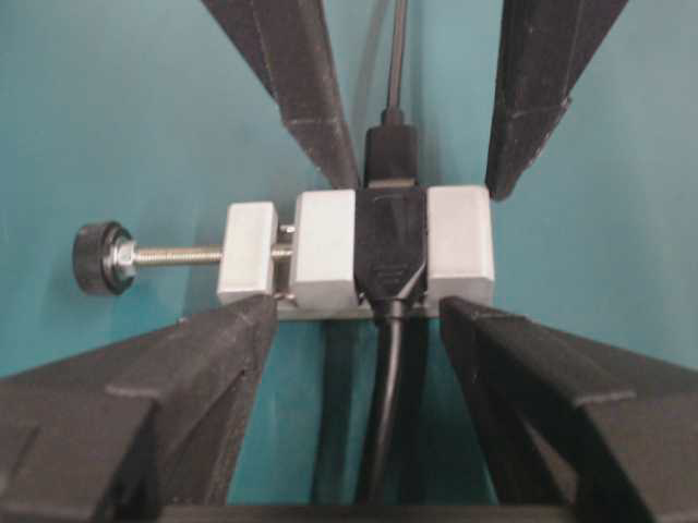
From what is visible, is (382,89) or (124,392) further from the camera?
(382,89)

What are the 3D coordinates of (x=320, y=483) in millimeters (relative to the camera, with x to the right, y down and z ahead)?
(-4, 48, 147)

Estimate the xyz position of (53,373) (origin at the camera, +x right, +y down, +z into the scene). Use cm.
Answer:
(-4.0, 1.6, 9.8)

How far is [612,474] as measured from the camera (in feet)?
0.249

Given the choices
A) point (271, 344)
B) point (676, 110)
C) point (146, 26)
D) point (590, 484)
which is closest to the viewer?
point (590, 484)

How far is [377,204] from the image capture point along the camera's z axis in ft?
0.495

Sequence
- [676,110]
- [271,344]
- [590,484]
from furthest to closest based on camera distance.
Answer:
[676,110] > [271,344] > [590,484]

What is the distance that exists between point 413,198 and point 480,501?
6.4 cm

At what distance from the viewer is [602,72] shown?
193 mm

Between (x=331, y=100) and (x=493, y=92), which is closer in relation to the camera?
(x=331, y=100)

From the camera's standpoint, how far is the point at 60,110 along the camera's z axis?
0.213 metres

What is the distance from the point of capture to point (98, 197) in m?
0.194

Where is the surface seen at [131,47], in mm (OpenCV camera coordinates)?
(-66, -68, 223)

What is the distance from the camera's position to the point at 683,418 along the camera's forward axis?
8.7 cm

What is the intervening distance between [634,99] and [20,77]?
18.7cm

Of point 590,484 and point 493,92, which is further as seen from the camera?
point 493,92

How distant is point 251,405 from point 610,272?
0.088 metres

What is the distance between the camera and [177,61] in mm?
218

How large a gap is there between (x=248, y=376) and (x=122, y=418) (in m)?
0.059

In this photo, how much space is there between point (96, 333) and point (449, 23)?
0.135m

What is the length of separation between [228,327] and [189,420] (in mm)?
29

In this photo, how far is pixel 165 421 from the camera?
90mm

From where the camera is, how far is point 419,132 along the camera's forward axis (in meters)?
0.191
